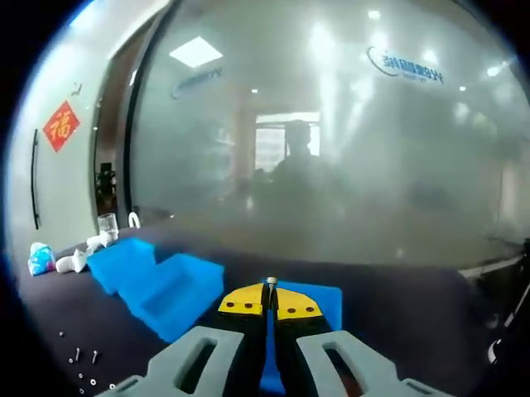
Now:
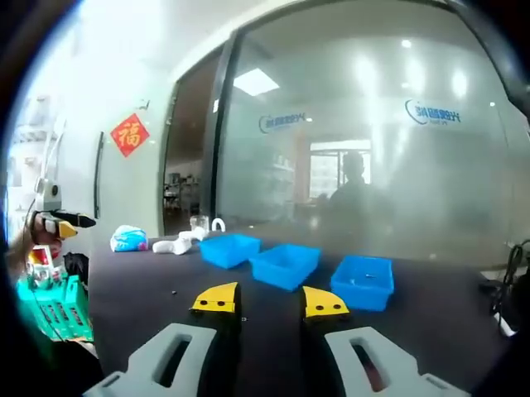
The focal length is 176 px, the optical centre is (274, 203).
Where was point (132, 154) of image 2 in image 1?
[63, 147]
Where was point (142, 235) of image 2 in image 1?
[48, 252]
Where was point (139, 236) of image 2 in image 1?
[46, 255]
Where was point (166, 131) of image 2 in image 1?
[96, 114]
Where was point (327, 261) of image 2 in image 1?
[244, 277]
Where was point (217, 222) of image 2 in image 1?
[132, 216]
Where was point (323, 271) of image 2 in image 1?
hidden
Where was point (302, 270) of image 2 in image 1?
[185, 314]
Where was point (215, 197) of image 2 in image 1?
[130, 187]
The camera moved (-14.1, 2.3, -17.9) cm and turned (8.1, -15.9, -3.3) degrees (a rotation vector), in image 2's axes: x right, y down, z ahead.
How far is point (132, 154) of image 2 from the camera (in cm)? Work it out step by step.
In image 1: (63, 147)
Lens distortion: too large to triangulate
Depth ≈ 122.3 cm
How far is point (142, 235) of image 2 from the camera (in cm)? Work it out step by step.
In image 1: (48, 252)
Lens distortion: too large to triangulate
Depth ≈ 45.5 cm
